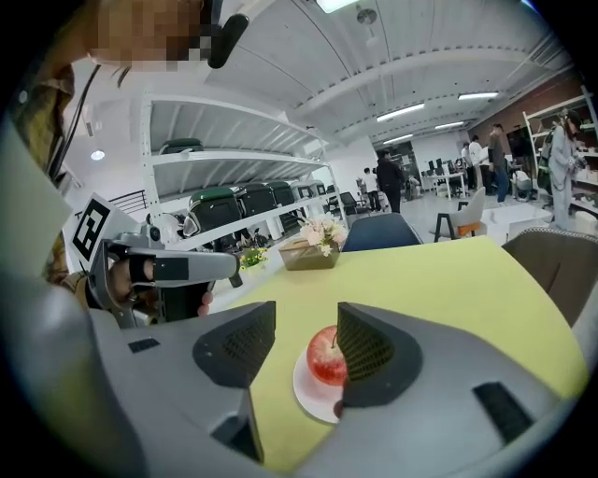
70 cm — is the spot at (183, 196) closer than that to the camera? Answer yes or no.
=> no
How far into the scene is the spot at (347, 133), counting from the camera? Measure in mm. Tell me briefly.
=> The camera sees the spot at (347, 133) at a depth of 3760 mm.
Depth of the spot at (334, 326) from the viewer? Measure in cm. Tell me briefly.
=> Seen from the camera, the spot at (334, 326) lies at a depth of 17.3 cm.
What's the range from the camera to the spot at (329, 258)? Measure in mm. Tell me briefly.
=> The distance from the camera to the spot at (329, 258) is 472 mm.
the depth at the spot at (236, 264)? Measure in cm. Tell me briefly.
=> In camera coordinates, the spot at (236, 264) has a depth of 13.2 cm.
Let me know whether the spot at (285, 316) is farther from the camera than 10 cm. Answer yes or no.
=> yes
